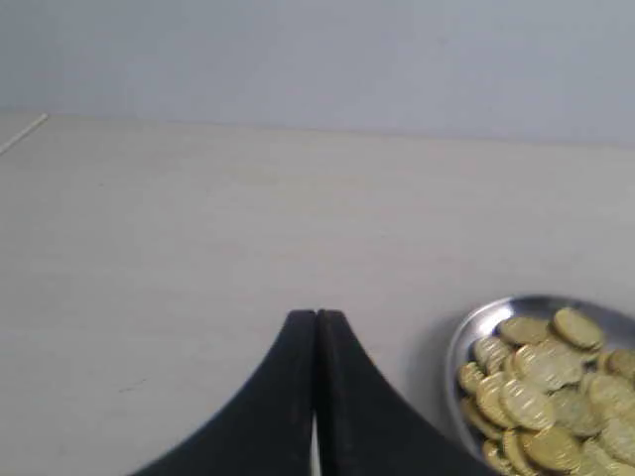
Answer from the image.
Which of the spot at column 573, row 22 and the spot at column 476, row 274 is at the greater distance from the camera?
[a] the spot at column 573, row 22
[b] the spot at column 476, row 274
a
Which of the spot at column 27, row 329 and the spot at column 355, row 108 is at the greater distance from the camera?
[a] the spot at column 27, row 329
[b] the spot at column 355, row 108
b
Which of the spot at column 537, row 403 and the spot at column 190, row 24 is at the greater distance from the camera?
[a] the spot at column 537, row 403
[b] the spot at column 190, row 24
b
